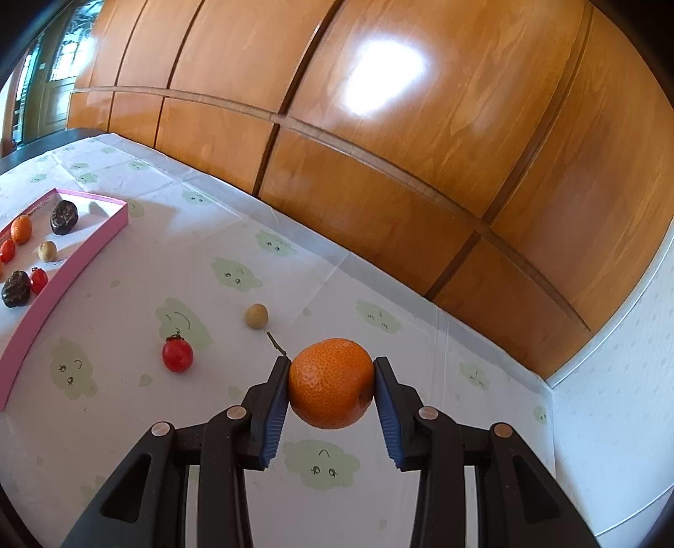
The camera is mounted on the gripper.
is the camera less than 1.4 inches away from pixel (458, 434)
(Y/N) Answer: N
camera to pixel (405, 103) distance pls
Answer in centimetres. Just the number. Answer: 30.1
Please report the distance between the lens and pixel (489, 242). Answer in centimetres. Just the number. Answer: 36.4
